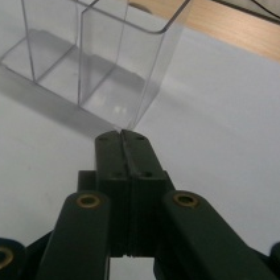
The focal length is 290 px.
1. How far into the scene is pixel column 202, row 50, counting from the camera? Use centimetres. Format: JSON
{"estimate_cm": 27.6}
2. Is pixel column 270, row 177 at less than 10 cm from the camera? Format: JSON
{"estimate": false}
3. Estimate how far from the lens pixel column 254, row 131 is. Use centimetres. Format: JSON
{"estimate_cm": 23.3}
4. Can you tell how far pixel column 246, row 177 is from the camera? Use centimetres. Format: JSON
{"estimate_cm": 20.9}
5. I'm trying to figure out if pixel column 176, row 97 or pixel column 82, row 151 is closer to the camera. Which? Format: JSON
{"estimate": "pixel column 82, row 151"}
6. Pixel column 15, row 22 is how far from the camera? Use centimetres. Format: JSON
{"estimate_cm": 19.0}
